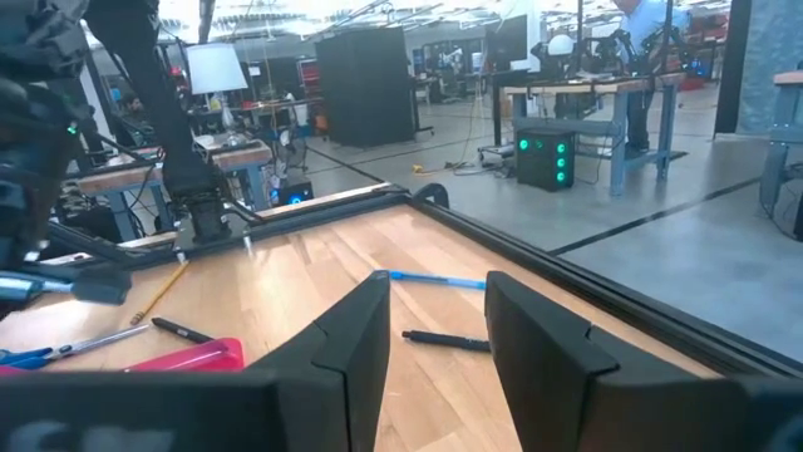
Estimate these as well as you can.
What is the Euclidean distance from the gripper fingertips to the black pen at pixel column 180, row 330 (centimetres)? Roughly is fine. Approx. 44 centimetres
